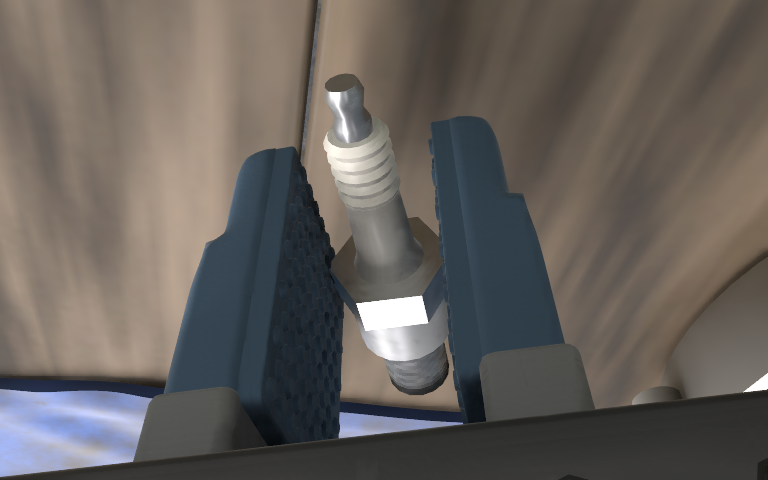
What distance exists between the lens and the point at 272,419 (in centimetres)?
8.6

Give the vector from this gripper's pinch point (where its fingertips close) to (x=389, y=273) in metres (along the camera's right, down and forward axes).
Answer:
(0.001, 0.012, -0.007)

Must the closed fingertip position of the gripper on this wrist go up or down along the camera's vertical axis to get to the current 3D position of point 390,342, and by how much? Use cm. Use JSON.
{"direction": "down", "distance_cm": 2.6}

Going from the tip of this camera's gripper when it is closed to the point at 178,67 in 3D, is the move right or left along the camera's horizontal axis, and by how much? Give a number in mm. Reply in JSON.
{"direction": "left", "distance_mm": 44}

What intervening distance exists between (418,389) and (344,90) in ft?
0.25

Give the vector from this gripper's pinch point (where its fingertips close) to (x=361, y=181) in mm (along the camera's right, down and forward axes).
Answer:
(-3, -4, -22)

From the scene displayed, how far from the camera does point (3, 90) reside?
150 millimetres

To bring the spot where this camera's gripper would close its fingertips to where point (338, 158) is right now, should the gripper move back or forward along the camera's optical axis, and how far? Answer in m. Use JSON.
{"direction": "back", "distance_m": 0.024}

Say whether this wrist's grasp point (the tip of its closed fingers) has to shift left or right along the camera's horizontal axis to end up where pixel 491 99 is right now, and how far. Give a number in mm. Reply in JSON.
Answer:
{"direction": "right", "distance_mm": 25}

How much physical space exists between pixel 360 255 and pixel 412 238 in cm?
1.0

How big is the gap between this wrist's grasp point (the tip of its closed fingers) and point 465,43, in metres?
0.04

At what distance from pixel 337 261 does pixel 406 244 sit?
1.6cm

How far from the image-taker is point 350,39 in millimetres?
143

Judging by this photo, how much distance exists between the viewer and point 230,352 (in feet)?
0.29

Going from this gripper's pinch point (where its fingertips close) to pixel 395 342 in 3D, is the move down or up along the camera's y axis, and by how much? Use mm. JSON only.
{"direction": "down", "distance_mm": 26}

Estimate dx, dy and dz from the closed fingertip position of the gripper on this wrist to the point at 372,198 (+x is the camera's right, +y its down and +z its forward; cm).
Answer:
(-0.2, -0.1, -1.9)

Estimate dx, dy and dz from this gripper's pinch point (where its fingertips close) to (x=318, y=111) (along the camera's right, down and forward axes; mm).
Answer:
(-15, -24, 24)

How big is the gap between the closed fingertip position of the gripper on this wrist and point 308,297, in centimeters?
2.7

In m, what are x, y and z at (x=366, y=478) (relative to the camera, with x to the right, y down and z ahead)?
(-0.002, 0.023, 0.065)

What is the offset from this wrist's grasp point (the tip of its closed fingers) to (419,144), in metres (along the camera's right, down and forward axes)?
(0.009, -0.017, 0.031)
